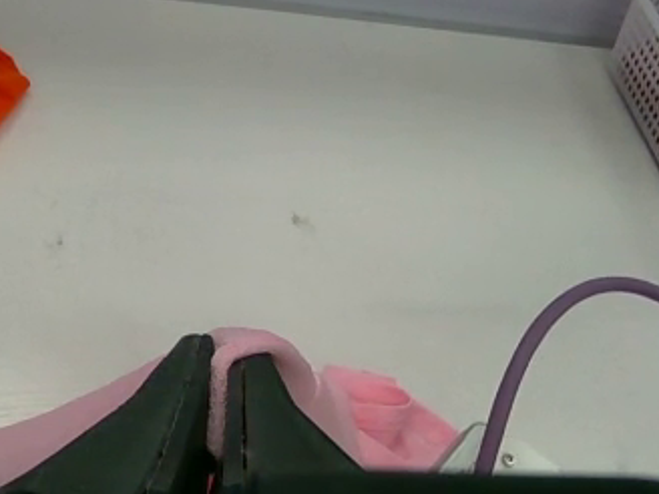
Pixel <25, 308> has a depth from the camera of 51.8 centimeters.
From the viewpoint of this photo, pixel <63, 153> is 60.1 centimeters away.
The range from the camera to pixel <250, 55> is 73.5 centimeters.
